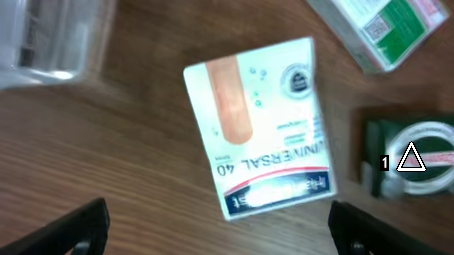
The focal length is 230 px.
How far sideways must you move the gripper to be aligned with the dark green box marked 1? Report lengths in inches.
5.3 to the right

